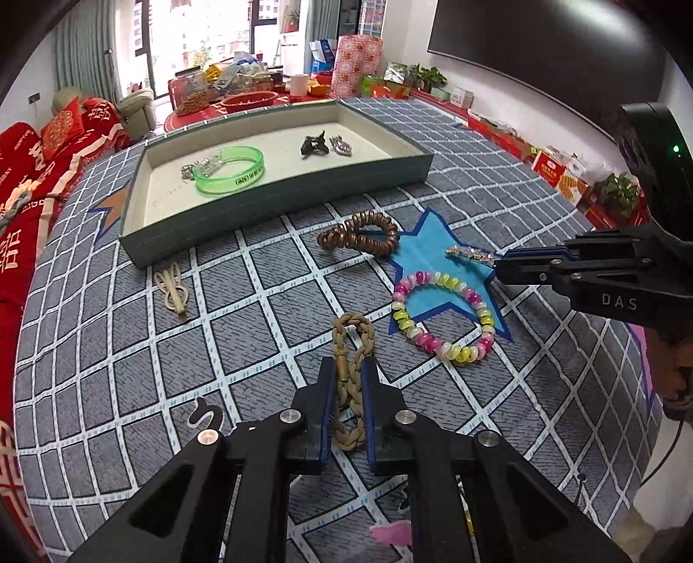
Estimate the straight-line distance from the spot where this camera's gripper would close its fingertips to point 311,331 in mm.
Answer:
33

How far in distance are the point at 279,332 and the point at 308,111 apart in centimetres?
33.9

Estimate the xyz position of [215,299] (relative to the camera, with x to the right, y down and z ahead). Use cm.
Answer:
(-8.6, 0.2, 15.6)

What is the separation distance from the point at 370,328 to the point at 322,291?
41mm

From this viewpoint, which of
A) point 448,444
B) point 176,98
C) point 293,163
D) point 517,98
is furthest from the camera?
point 517,98

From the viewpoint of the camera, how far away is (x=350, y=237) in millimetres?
168

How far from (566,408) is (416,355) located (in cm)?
12.4

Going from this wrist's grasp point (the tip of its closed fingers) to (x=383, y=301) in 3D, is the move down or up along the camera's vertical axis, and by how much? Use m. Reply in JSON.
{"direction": "up", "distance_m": 0.032}

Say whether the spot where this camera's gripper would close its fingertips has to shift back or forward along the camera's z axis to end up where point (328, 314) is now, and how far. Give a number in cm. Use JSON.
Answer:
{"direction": "forward", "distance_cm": 2.8}

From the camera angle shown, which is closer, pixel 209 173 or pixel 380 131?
pixel 209 173

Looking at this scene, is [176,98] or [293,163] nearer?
[293,163]

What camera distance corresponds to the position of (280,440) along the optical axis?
64mm

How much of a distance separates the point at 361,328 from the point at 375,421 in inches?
3.04

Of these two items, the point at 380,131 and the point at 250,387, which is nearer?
the point at 250,387

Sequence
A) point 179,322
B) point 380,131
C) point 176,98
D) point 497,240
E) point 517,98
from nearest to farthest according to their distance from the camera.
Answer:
point 179,322 < point 497,240 < point 380,131 < point 176,98 < point 517,98

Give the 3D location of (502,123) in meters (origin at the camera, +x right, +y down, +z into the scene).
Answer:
(1.119, -1.264, 1.415)

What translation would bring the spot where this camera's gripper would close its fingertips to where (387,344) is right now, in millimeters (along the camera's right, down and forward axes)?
(22, -8, 20)

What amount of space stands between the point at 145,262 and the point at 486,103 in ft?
7.761

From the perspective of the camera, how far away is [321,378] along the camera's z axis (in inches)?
3.91

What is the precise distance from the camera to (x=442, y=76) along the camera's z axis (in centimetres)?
165.9

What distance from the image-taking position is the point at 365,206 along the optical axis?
0.223 metres

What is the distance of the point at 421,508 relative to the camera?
41mm

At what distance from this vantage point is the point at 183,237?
0.168 metres

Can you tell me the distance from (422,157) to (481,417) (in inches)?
8.99

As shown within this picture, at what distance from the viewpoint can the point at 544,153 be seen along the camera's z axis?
965mm

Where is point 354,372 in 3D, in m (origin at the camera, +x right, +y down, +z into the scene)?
(0.002, 0.037, 0.128)

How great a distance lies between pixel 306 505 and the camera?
3.78 inches
